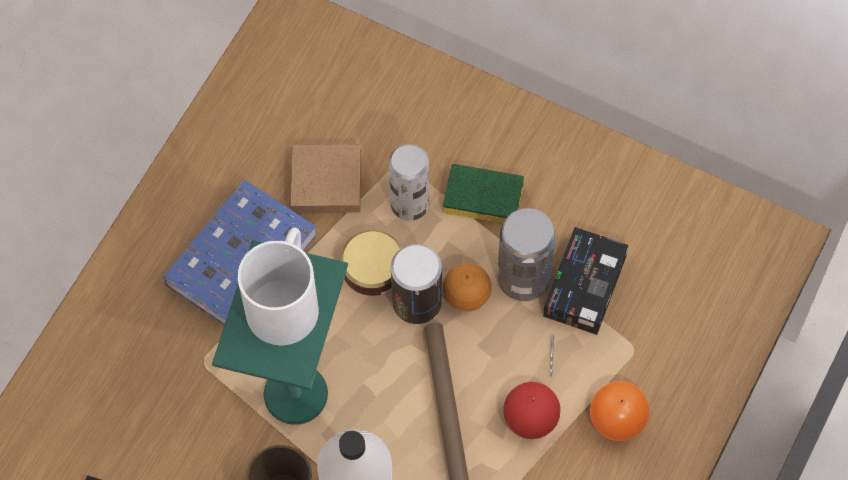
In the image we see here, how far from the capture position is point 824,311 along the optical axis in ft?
11.288

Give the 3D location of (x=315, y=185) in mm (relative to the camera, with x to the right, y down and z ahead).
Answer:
(-148, -74, 2784)

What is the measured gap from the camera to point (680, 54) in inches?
110.79

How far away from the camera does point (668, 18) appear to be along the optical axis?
9.024 feet

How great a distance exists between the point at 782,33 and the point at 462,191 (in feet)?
1.566

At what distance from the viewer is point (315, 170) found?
2.793m

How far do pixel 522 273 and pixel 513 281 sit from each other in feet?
0.118

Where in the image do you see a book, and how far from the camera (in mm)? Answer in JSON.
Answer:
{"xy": [228, 245], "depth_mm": 2744}

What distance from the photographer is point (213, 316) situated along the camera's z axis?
8.955 ft

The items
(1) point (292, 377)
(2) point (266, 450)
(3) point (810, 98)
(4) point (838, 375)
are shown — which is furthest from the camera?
(3) point (810, 98)

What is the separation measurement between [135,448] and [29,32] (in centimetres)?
125.4

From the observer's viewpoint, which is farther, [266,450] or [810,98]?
[810,98]

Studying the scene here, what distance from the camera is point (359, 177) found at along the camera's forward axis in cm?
278.9

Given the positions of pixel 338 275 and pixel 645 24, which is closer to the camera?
pixel 338 275

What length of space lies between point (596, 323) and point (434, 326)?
8.39 inches

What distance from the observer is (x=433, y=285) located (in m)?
2.622

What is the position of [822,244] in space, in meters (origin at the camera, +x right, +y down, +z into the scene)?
(0.541, 0.006, 2.771)

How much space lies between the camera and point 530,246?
8.540ft

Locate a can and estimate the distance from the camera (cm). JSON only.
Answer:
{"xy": [409, 182], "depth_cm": 267.5}
